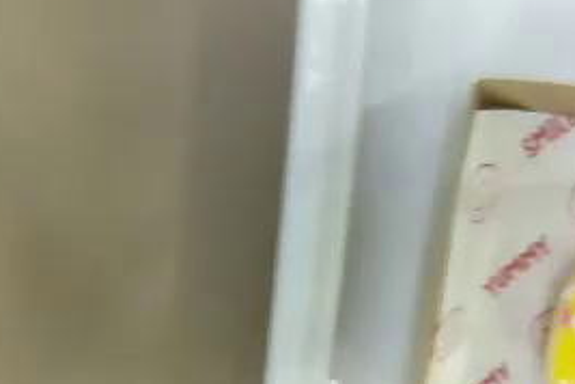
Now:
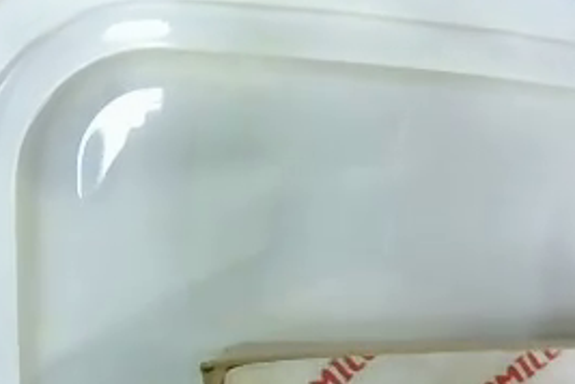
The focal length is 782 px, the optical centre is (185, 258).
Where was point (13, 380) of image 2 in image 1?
[354, 105]
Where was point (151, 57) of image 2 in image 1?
out of view
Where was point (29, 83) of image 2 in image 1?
out of view
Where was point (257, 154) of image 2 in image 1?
out of view
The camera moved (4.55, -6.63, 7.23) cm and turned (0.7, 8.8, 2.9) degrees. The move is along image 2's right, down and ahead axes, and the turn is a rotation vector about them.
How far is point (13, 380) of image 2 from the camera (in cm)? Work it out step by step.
Same point in image 1: (354, 105)
Lens distortion: small
With the camera's turn undone = (354, 105) rotated by (-0.7, -8.8, -2.9) degrees = (224, 113)
Shift in y = 113 − 380 = -267 px
Pixels from centre = 113 − 258 = -145 px
Depth = (focal length × move down − pixels from centre × move ahead) ÷ shift = (782 × (-6.63) − (-145) × 7.23) ÷ (-267) = (-5184.66 − (-1048.35)) ÷ (-267) = -4136.31 ÷ (-267) = 15.5 cm
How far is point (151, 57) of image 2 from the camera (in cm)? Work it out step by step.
Same point in image 1: out of view, so can't triangulate
Estimated depth ≈ 13.9 cm
